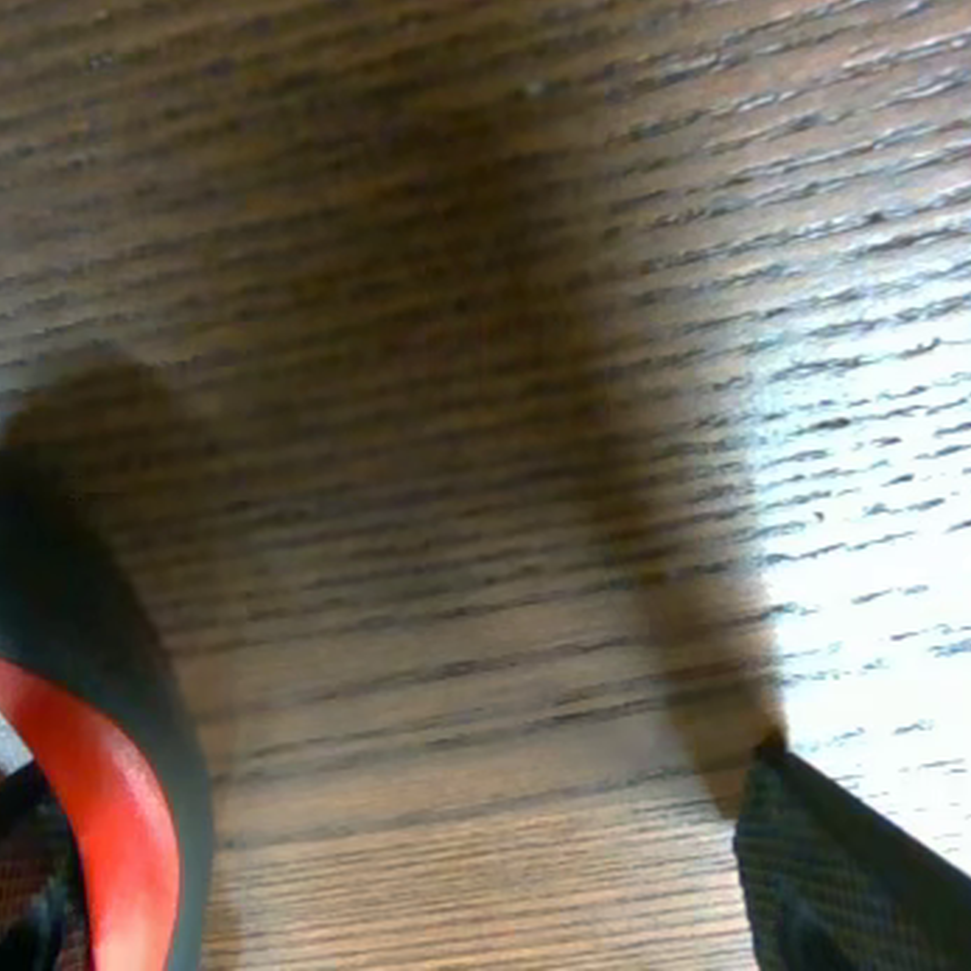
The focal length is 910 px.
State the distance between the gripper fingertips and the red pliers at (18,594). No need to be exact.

It measures 4 centimeters.

